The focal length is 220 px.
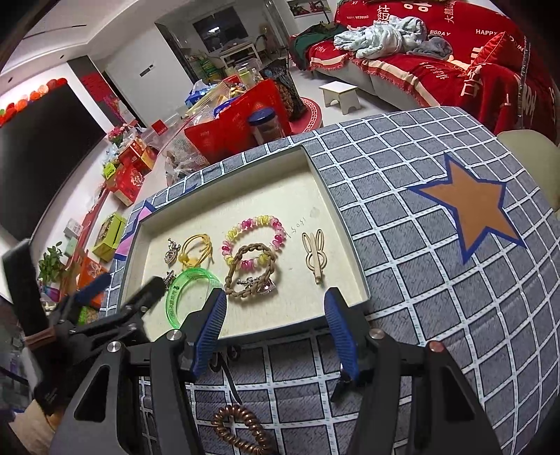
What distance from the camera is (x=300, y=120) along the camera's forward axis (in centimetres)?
75.5

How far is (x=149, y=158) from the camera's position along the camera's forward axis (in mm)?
2163

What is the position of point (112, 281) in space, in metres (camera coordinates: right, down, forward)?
(-0.304, 0.079, 0.316)

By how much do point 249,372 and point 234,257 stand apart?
113 mm

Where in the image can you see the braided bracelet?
(249, 266)

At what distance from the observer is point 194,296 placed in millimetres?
225

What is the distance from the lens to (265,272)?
0.194 metres

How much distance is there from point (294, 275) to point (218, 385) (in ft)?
0.423

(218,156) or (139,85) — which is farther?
(139,85)

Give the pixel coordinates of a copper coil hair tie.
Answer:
[242, 430]

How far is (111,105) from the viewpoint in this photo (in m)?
2.146

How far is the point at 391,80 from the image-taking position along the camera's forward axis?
784 millimetres

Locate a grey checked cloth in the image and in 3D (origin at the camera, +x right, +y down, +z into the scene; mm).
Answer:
(402, 245), at (120, 5, 176)

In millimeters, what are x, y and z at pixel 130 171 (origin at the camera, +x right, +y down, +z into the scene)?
(-1558, -737, 1870)

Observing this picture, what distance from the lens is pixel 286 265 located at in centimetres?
20.7

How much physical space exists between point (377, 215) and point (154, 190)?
204.4cm

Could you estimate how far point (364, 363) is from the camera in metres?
0.063

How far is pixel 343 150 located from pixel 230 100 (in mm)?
711

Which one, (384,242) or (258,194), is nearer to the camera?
(384,242)

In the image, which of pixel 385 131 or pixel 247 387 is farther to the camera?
pixel 385 131
